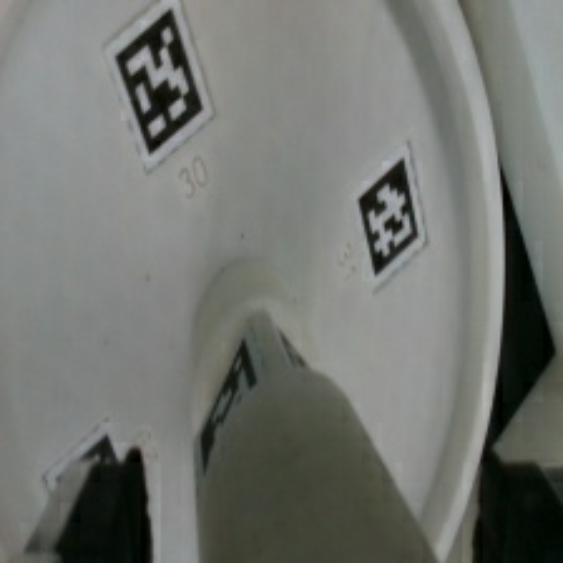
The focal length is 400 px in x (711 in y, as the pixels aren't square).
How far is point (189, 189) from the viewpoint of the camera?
0.133 m

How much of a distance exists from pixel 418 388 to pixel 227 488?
0.113 meters

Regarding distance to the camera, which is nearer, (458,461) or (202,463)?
(202,463)

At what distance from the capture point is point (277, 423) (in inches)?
3.01

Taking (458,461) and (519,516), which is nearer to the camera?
(519,516)

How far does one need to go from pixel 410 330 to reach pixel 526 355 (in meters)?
0.065

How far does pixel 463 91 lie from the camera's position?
0.458 feet

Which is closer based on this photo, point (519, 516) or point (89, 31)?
point (519, 516)

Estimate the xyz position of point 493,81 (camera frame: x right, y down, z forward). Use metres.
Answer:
(0.074, -0.039, 0.142)

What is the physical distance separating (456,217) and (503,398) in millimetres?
64

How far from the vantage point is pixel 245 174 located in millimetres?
136

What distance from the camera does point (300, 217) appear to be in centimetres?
14.3

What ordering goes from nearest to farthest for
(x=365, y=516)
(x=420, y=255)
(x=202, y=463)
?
(x=365, y=516), (x=202, y=463), (x=420, y=255)

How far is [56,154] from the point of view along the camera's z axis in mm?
122

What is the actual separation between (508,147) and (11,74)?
169mm

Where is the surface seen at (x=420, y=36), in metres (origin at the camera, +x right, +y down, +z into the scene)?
(0.047, -0.047, 0.139)

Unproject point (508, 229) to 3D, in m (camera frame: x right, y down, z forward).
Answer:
(0.096, -0.011, 0.171)

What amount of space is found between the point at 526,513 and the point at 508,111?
10.0 centimetres

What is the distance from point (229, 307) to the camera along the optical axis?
0.420 feet

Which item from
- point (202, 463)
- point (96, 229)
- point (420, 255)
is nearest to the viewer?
point (202, 463)

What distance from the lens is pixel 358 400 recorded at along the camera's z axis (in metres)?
0.161

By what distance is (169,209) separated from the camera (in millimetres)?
133

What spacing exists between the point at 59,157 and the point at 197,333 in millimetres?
53
